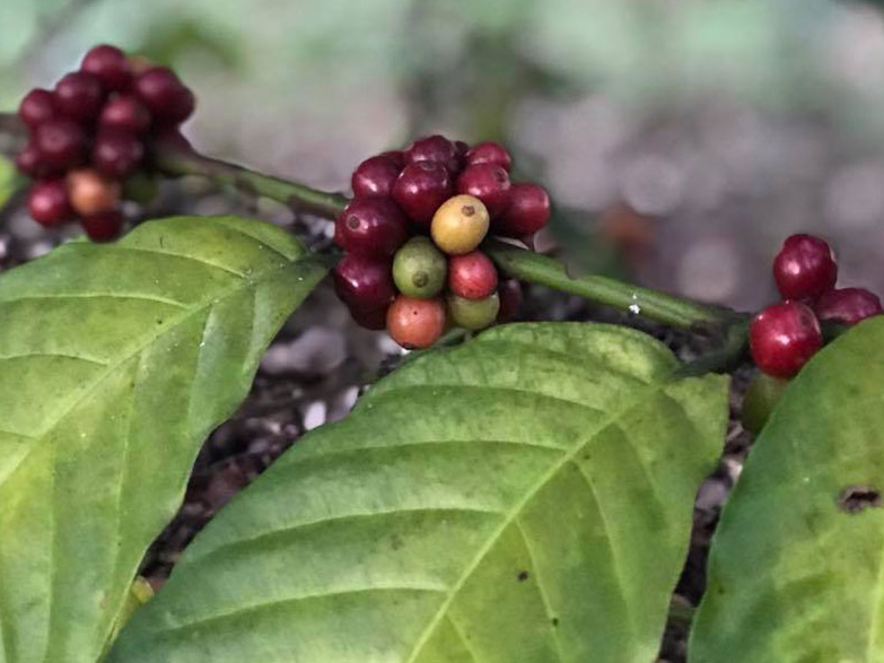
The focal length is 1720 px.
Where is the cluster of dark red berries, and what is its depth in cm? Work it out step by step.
Pixel: (431, 237)
Edge pixels: (364, 325), (501, 147)
Span in pixels = sqrt((501 - 364)**2 + (325 - 147)**2) = 225 px
True span ~ 4.3 cm
Distance from the camera = focal length * true span / span in pixels = 1720 * 4.3 / 225 = 32.9 cm
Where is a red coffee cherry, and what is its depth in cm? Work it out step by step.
Pixel: (784, 338)
Edge pixels: (762, 371), (805, 305)
Span in pixels = sqrt((805 - 762)**2 + (371 - 305)**2) = 79 px
True span ~ 1.4 cm
Distance from the camera = focal length * true span / span in pixels = 1720 * 1.4 / 79 = 30.5 cm
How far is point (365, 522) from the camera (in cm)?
29.0
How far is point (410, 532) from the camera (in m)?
0.287
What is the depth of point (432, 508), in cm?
29.0
